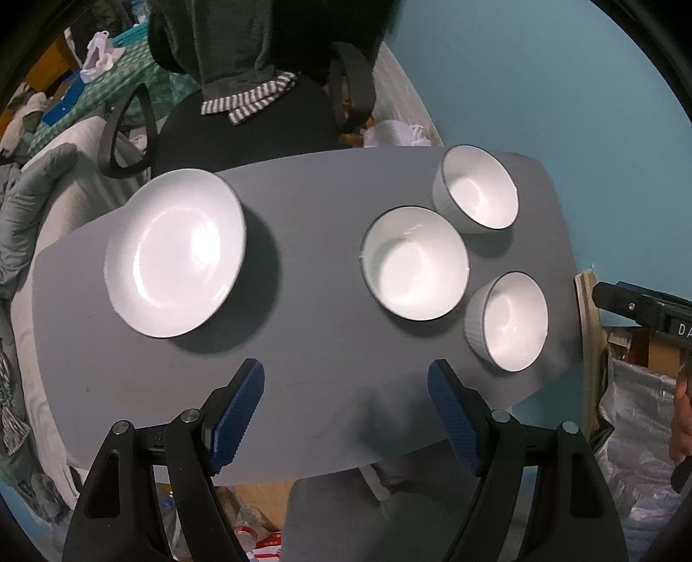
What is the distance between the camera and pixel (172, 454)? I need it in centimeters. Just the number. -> 5.2
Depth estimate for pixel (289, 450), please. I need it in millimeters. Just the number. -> 251
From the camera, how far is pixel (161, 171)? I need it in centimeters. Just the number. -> 45.9
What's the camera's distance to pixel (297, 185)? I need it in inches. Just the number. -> 11.0
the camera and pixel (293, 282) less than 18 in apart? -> yes
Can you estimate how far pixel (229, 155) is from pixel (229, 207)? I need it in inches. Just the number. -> 14.6
